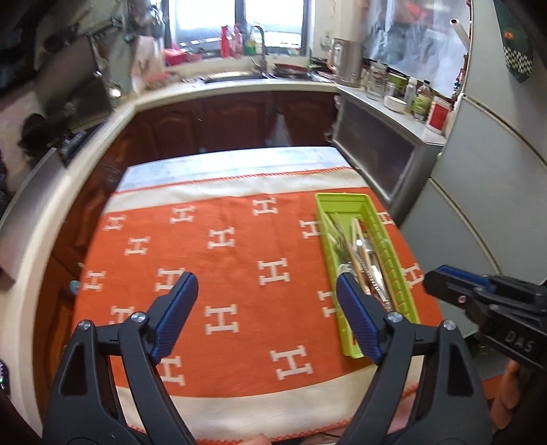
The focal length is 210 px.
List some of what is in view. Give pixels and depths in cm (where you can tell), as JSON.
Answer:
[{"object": "lime green utensil tray", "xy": [342, 202], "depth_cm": 41.7}, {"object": "fridge", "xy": [496, 192]}, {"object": "sink", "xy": [236, 77], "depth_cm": 107.5}]

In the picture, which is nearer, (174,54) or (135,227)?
(135,227)

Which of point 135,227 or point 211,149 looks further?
point 211,149

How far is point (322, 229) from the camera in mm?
364

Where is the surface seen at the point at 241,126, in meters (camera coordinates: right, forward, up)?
(-0.137, 1.033, 0.467)

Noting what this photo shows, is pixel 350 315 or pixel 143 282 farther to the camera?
pixel 143 282

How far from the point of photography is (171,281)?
1.032 ft

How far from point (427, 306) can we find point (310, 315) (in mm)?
228

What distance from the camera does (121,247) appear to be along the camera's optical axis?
352 mm

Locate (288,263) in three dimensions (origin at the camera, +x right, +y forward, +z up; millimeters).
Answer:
(35, 349, -80)

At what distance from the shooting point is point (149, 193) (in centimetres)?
46.2

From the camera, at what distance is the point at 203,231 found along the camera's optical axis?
38.9 centimetres

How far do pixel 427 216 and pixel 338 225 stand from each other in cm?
49.9

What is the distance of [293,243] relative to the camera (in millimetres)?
376

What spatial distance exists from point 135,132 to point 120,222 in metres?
0.689

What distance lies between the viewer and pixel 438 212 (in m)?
0.564

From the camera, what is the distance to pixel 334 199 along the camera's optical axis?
41.2 cm

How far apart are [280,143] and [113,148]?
2.765 ft
